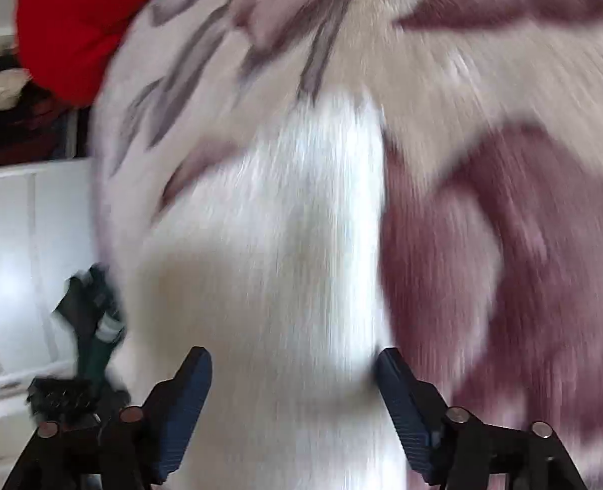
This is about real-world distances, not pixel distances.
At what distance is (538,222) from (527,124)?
0.172 feet

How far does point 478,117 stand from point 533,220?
2.44 inches

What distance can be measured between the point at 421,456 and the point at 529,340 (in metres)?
0.095

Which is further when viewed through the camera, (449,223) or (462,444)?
(449,223)

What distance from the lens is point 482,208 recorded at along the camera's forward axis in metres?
0.139

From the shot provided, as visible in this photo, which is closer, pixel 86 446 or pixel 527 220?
pixel 86 446

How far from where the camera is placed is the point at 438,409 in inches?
3.12

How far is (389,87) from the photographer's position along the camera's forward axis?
0.542ft

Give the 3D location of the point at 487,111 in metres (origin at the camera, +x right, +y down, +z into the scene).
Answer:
(0.100, -0.075, 0.134)

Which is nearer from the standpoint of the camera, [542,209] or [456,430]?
[456,430]

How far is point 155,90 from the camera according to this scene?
390mm

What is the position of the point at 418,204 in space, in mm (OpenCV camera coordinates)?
(62, -22, 156)

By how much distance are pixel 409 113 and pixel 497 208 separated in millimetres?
73

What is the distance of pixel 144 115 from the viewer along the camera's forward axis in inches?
16.26

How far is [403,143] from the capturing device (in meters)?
0.161

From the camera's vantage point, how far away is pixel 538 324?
0.383 ft

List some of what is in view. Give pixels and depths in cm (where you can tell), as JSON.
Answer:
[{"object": "red cloth", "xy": [85, 6]}, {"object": "blurred blanket", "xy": [521, 232], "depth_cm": 12.6}, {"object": "white fluffy garment", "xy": [296, 243]}]

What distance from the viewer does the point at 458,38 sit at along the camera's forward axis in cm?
13.7
